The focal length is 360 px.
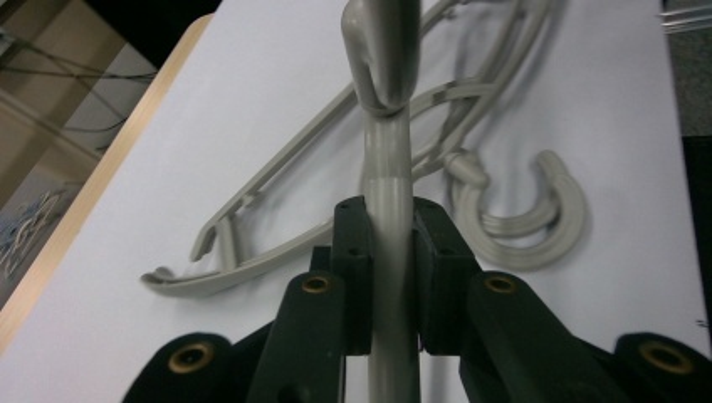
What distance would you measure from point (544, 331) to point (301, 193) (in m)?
0.241

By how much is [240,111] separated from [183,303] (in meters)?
0.196

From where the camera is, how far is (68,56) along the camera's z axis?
132.2 cm

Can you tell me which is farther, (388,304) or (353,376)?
(353,376)

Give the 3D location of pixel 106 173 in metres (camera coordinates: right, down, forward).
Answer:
(-0.312, -0.034, 0.454)

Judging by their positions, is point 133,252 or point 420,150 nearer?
point 420,150

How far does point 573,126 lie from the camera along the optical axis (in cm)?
22.4

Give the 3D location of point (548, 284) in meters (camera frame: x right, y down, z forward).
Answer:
(0.100, 0.043, 0.186)

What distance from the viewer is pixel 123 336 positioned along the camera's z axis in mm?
282

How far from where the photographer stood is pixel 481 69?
0.266m

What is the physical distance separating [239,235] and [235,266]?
0.032m

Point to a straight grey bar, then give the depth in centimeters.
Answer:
(390,244), 9.0 centimeters

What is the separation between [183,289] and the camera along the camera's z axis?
0.246m

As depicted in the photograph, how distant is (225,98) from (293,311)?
0.384m

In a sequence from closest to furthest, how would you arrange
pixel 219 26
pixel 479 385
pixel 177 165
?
pixel 479 385 → pixel 177 165 → pixel 219 26

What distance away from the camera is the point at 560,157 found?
0.715ft

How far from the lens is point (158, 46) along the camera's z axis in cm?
129.7

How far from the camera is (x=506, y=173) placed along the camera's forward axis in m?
0.226
